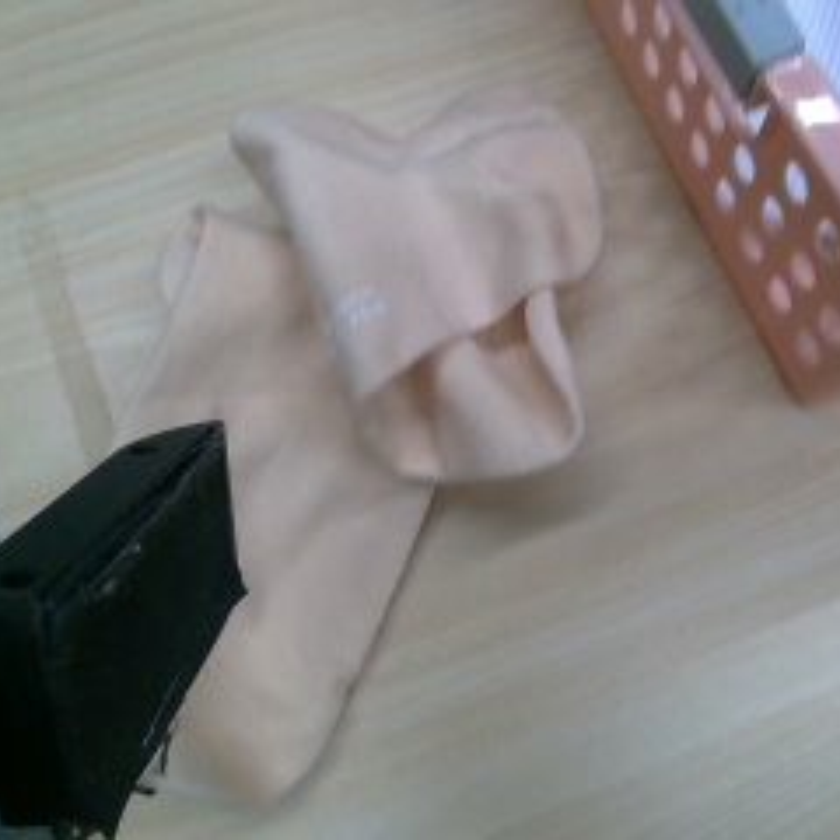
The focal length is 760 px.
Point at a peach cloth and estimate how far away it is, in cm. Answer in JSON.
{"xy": [442, 218], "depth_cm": 19.8}
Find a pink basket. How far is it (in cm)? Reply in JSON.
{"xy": [820, 187], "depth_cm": 13.8}
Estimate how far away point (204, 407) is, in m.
0.21
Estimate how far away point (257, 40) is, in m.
0.24
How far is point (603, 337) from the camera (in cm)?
21.6
